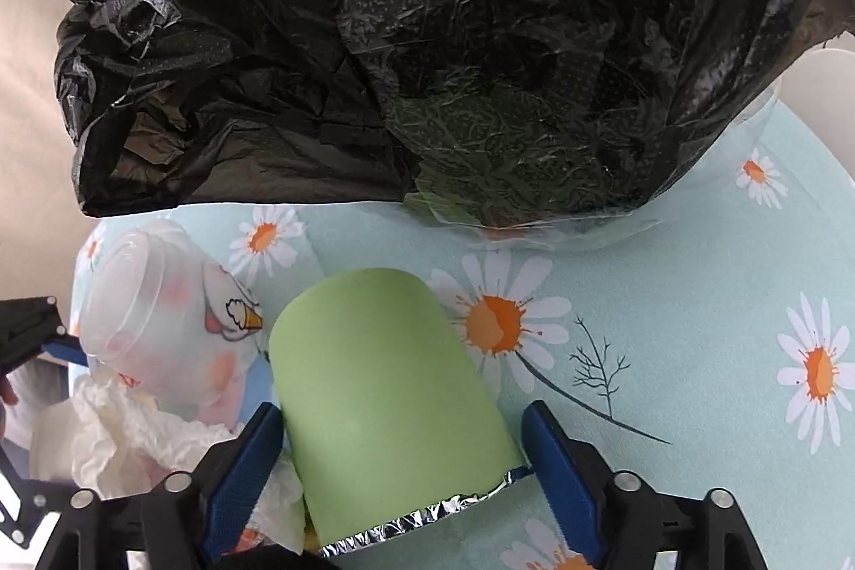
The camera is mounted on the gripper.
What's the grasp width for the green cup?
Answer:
approx. 5.9 cm
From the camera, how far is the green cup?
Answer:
approx. 9.0 cm
